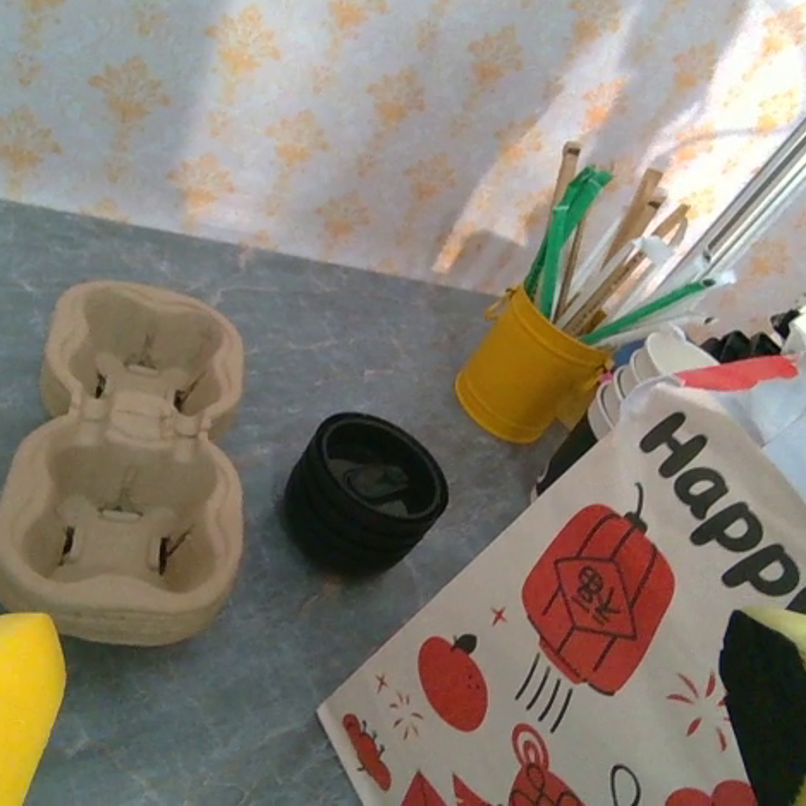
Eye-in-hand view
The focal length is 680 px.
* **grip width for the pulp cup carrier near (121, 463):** 10 cm.
